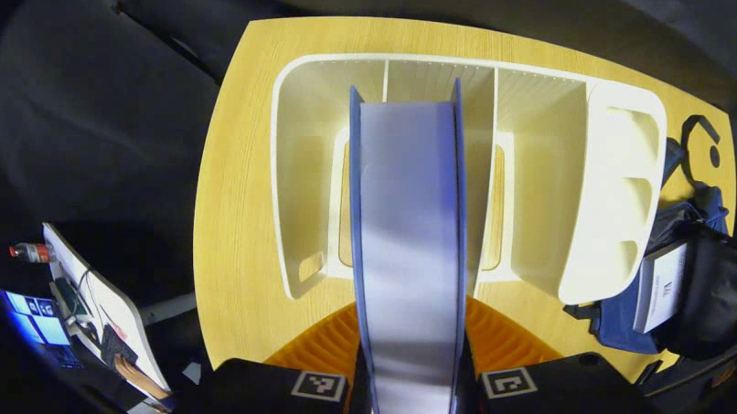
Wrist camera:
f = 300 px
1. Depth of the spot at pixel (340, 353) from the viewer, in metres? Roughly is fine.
0.10
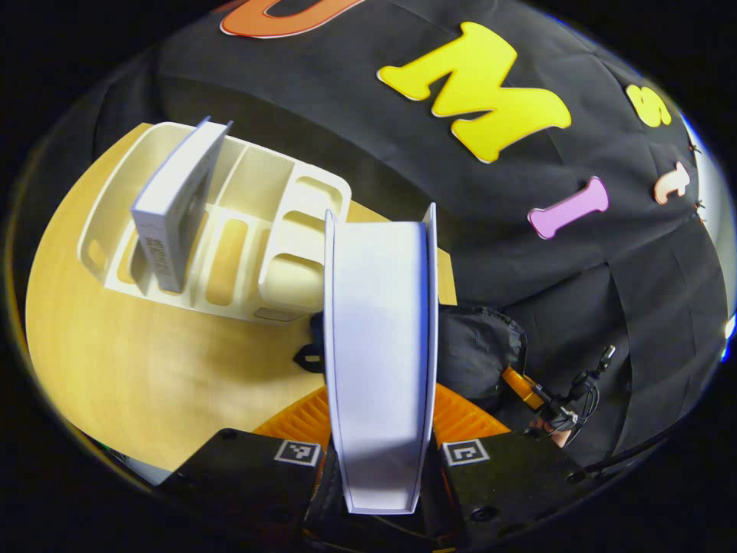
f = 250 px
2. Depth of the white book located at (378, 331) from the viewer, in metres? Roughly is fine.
0.09
